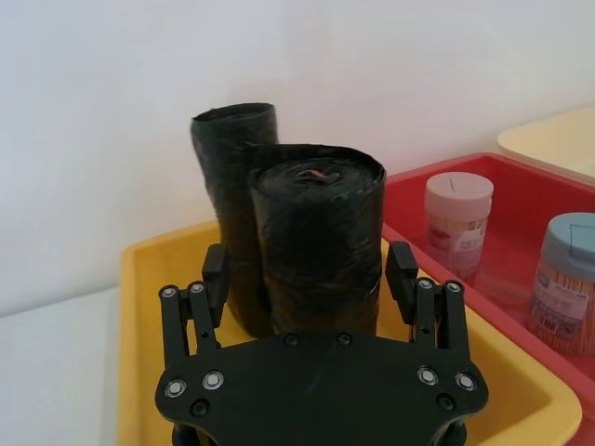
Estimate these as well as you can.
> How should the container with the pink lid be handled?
Keep it upright with the lid closed
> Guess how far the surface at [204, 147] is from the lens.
21.9 centimetres.
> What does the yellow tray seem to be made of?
Plastic
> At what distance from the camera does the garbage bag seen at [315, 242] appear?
13.0 centimetres.
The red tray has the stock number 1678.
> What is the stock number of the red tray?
1678
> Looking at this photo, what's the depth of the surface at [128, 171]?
33.3 centimetres.
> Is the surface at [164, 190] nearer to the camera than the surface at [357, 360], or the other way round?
The surface at [357, 360].
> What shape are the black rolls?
Cylindrical
